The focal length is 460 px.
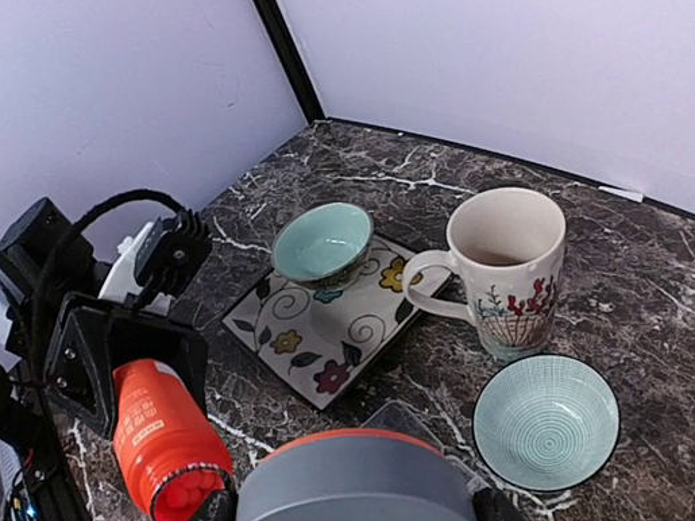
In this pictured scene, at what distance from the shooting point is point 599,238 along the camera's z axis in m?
0.469

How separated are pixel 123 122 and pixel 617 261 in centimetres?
75.6

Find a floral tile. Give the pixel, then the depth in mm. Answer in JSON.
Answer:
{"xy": [332, 325], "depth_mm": 499}

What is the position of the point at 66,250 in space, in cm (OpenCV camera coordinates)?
(-21.1, -0.9, 30.4)

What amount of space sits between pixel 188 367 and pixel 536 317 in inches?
10.52

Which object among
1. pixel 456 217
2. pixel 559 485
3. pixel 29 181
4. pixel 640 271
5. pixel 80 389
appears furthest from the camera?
pixel 29 181

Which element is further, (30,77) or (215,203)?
(215,203)

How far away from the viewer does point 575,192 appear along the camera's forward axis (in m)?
0.531

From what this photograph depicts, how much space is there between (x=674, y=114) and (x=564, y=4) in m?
0.170

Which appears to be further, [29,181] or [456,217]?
[29,181]

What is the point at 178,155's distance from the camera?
78.9cm

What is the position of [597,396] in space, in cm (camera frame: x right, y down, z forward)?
(18.9, 10.1, 30.5)

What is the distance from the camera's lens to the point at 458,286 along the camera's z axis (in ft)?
1.615

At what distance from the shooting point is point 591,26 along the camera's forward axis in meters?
0.415

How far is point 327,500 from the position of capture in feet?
0.221

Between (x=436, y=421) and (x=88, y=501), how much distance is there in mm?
412

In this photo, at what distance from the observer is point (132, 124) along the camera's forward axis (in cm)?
71.2

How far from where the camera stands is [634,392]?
0.339m
